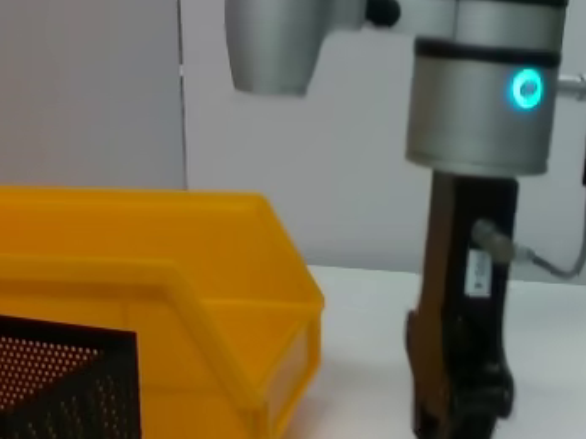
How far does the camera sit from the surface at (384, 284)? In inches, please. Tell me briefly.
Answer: Approximately 31.9 in.
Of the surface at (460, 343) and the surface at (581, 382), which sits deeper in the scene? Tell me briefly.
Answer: The surface at (581, 382) is further.
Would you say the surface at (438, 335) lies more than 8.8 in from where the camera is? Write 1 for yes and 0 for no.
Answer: 1
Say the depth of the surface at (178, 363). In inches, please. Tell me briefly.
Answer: I'd say 18.1 in.
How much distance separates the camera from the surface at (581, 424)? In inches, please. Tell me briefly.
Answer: It's roughly 21.8 in from the lens.
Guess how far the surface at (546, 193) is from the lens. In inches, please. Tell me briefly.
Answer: 32.6 in or so.
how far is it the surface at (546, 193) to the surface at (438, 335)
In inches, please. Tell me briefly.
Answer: About 18.1 in apart.
